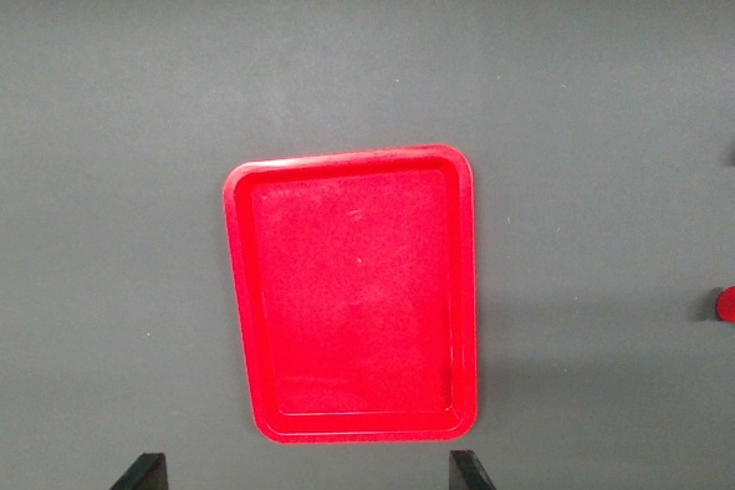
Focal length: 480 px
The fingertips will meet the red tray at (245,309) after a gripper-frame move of 10.2 centimeters to the left, 1.8 centimeters up and 40.3 centimeters forward.
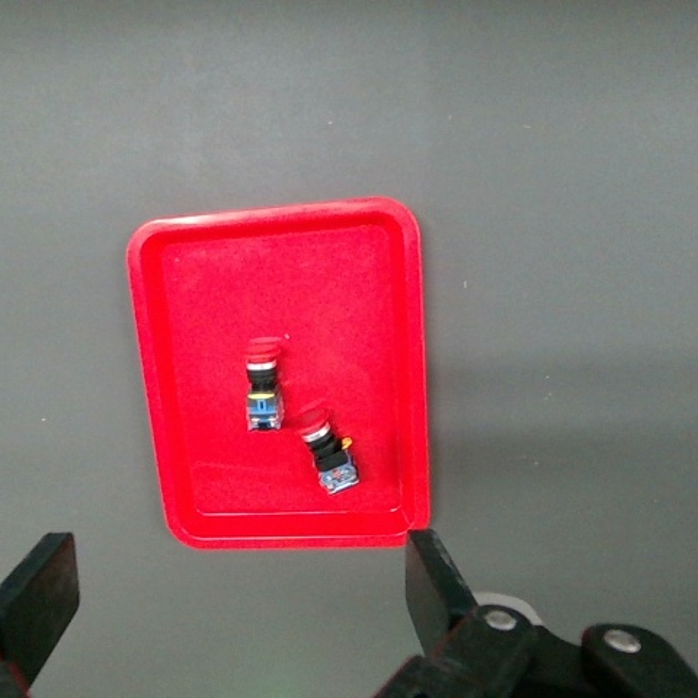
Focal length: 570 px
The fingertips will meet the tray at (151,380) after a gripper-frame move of 11.6 centimeters to the left, 0.3 centimeters up and 39.5 centimeters forward.
